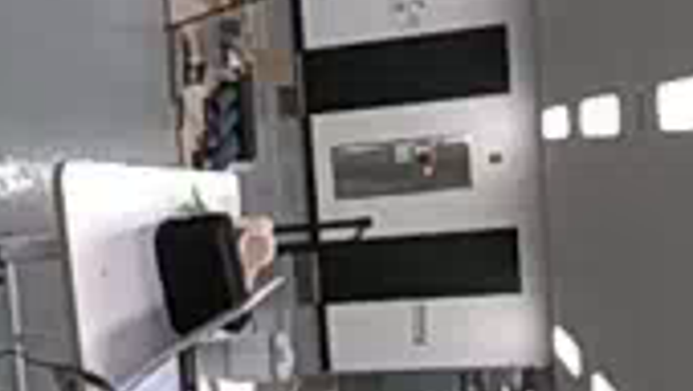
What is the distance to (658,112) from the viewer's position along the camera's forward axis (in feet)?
19.07

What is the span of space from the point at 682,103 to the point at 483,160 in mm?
3488

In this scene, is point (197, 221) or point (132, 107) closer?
point (197, 221)

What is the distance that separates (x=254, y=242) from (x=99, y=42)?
1.86 meters

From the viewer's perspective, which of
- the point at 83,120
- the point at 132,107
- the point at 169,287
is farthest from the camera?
the point at 132,107

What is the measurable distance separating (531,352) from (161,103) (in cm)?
562.7

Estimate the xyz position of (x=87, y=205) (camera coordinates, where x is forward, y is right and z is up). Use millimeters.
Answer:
(1202, -363, -12)

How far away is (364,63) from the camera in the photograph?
8.71 m

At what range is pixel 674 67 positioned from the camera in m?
5.47

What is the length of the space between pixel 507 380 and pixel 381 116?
281.8 cm

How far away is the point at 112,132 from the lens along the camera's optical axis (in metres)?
3.56

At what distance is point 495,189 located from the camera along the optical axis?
8.83 m

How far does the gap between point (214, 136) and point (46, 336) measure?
2.66 m

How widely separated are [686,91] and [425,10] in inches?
144.69

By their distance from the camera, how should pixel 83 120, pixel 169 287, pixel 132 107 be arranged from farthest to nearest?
pixel 132 107
pixel 83 120
pixel 169 287

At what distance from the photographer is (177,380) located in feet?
5.02

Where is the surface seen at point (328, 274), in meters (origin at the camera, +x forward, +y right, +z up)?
(8.755, -0.212, -0.782)

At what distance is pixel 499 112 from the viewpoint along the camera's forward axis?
883.5 centimetres

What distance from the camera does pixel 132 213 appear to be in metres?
1.39

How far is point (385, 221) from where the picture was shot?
8.79m

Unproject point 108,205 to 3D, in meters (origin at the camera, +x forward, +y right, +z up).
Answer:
(1.294, -0.359, -0.014)
